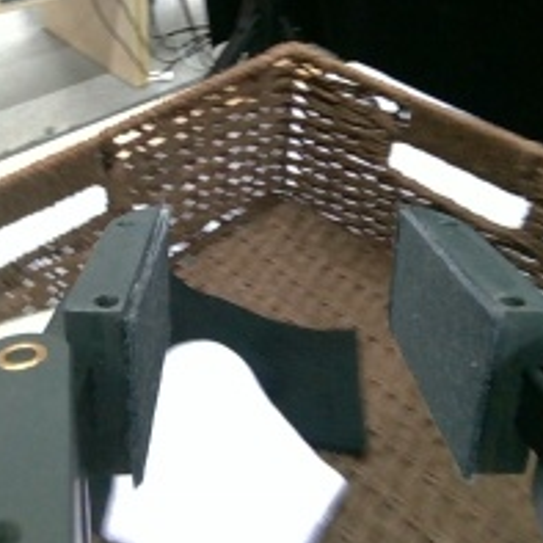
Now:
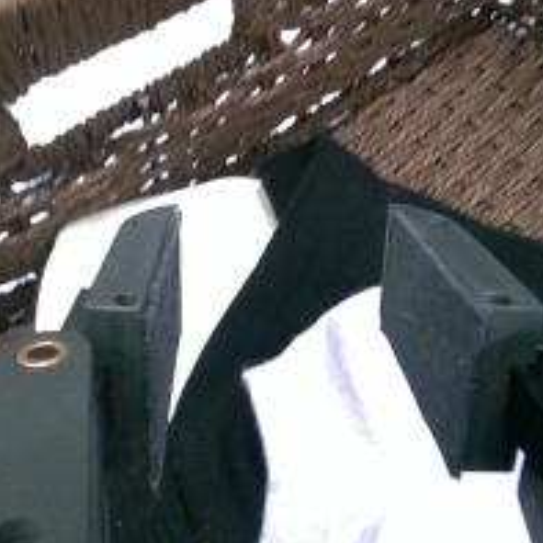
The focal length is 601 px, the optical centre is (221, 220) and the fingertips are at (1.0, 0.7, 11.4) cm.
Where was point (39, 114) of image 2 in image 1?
out of view
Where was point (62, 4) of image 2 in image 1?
[5, 194]
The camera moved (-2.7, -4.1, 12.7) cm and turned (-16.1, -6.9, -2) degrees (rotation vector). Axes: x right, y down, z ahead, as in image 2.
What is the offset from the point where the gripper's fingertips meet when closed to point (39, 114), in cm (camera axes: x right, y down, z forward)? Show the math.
Match in image 1: out of view, so can't triangulate
Depth ≈ 17.8 cm
Right of the camera = (x − centre x) × depth / focal length = (39 − 221) × 17.8 / 601 = -5.4 cm
Down from the camera = (y − centre y) × depth / focal length = (114 − 220) × 17.8 / 601 = -3.1 cm
From the fingertips = (right, down, depth) − fingertips = (-5.4, -3.1, 17.8) − (1.0, 0.7, 11.4) = (-6.4, -3.8, 6.4) cm
Between the fingers? no
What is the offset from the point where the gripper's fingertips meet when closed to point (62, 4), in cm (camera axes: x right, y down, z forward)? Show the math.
Match in image 1: (5, 194)
Lens distortion: small, but the point shifts too little to triangulate reliably
Depth ≈ 15.3 cm
Right of the camera = (x − centre x) × depth / focal length = (62 − 221) × 15.3 / 601 = -4.0 cm
Down from the camera = (y − centre y) × depth / focal length = (4 − 220) × 15.3 / 601 = -5.5 cm
From the fingertips = (right, down, depth) − fingertips = (-4.0, -5.5, 15.3) − (1.0, 0.7, 11.4) = (-5.0, -6.2, 3.9) cm
Between the fingers? no
